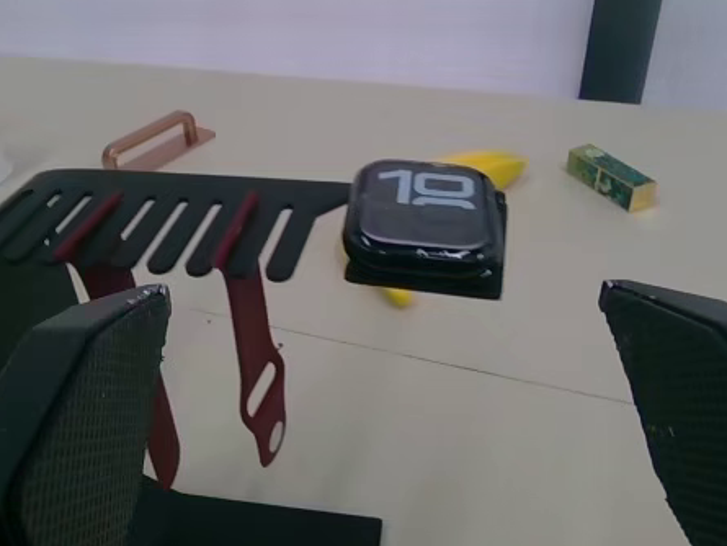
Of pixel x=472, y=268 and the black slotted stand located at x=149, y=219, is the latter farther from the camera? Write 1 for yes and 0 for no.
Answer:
1
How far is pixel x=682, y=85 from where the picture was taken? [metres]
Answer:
0.751 m
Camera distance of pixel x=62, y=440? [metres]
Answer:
0.064 m
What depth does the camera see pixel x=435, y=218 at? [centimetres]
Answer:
13.9 cm
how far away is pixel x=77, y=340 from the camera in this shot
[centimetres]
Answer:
7.2 cm
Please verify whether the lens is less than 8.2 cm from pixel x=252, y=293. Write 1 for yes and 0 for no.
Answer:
0
